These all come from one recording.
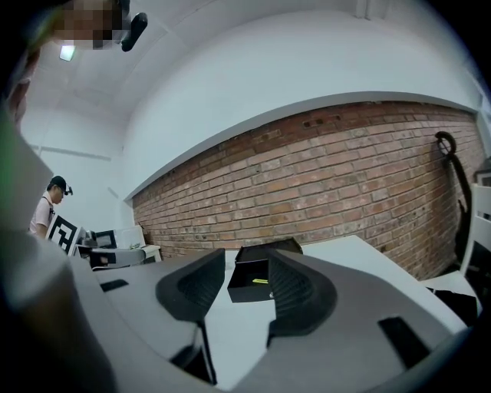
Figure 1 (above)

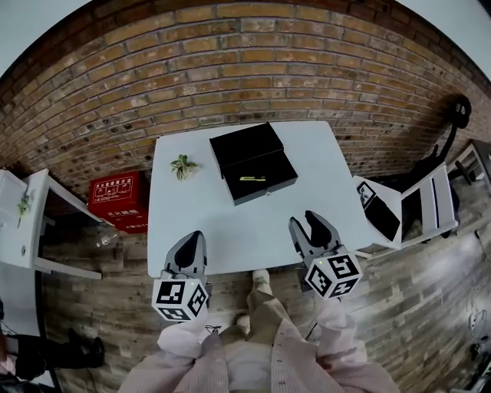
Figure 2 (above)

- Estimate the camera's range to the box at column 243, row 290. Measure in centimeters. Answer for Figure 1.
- approximately 25.2 centimeters
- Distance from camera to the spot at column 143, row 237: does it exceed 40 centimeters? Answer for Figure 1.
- yep
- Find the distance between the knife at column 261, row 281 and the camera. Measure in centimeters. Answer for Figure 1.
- approximately 32.2 centimeters
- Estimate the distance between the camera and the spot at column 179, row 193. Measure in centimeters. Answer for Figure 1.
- approximately 88.3 centimeters
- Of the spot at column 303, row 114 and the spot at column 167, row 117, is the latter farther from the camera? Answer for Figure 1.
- yep
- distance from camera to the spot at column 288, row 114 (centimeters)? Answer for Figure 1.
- approximately 52.1 centimeters
